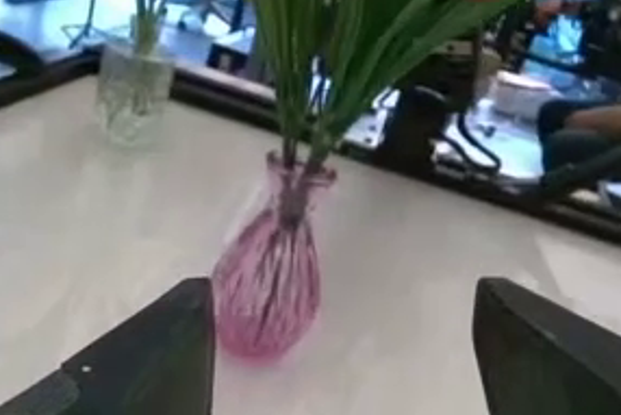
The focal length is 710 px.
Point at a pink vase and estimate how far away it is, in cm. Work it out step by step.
Pixel: (274, 263)
Edge pixels: (226, 244), (321, 277)
Span in the image = √((321 - 226)² + (277 - 244)²) = 101 px
Physical span ≈ 5.3 cm
Distance from the camera = focal length · physical span / span in the image = 710 · 5.3 / 101 = 37.3 cm
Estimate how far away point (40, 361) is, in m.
0.345
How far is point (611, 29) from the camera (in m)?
1.983
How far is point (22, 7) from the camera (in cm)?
428.4
